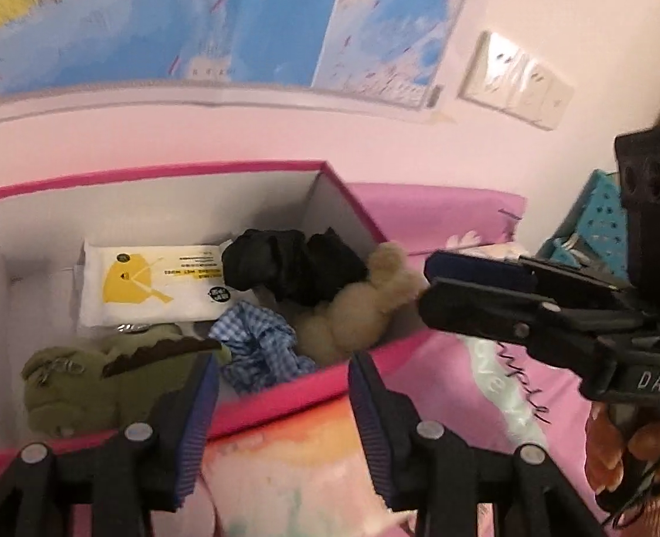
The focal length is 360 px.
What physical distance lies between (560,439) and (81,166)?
0.523 meters

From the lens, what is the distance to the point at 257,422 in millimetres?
175

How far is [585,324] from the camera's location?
0.093m

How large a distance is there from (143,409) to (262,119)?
0.238 metres

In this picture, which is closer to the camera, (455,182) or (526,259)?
(526,259)

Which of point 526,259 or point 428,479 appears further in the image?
point 526,259

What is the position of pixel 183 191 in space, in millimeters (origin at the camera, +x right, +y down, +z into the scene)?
(-108, -58, 248)

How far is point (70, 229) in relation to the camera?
0.213m

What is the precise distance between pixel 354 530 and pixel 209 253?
0.742ft

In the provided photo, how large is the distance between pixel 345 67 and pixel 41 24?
0.791 feet

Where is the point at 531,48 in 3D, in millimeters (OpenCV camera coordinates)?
(256, -262, 327)

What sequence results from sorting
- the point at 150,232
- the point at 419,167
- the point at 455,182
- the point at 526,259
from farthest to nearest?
the point at 455,182 → the point at 419,167 → the point at 150,232 → the point at 526,259

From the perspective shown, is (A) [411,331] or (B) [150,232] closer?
(A) [411,331]

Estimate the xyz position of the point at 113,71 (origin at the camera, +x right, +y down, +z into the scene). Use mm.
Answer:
(-146, -140, 191)

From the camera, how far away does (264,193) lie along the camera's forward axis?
29.2 cm

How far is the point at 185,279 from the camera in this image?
248 mm

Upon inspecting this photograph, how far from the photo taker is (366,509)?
16.1 centimetres

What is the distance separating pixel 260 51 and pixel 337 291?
0.619 feet

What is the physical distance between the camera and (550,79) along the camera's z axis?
37.6 cm

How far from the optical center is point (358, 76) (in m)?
0.286

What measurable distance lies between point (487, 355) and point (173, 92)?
1.218ft

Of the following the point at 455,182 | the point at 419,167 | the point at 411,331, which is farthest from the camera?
the point at 455,182

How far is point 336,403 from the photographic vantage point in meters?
0.205
